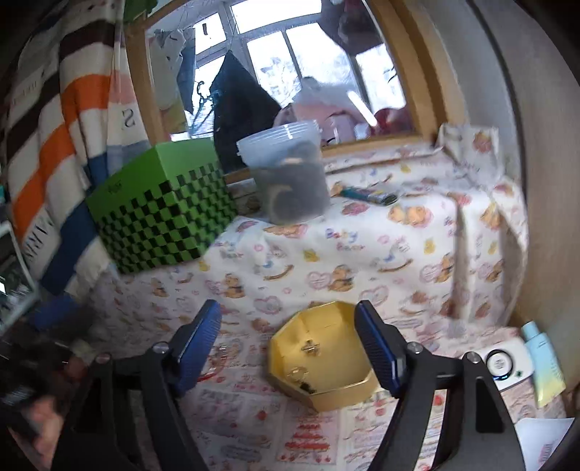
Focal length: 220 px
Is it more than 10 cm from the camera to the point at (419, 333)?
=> yes
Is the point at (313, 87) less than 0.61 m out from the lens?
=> yes
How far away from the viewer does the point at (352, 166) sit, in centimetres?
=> 29.6 cm
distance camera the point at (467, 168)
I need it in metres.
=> 0.228 m
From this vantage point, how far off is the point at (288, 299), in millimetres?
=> 266 mm
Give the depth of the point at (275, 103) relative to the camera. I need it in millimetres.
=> 482 mm
